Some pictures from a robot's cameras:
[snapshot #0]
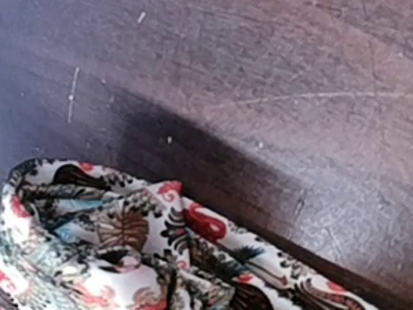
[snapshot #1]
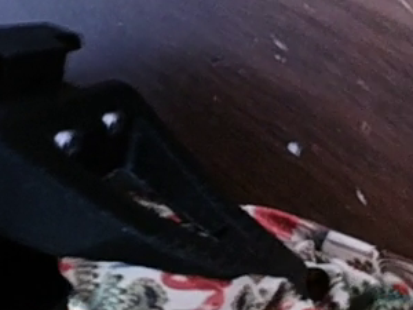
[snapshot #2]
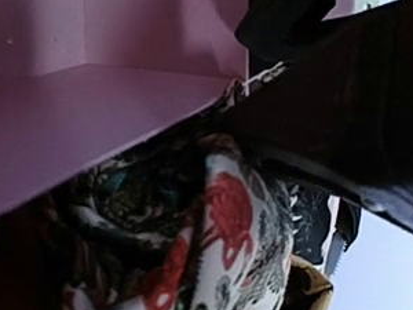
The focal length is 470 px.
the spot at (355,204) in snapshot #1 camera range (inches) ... 4
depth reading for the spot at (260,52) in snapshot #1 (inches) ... 5
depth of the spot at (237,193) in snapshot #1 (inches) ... 5
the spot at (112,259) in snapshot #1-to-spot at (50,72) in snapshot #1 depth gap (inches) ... 1
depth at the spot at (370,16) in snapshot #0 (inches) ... 3
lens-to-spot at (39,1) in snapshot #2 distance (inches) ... 6
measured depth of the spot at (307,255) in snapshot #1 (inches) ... 4
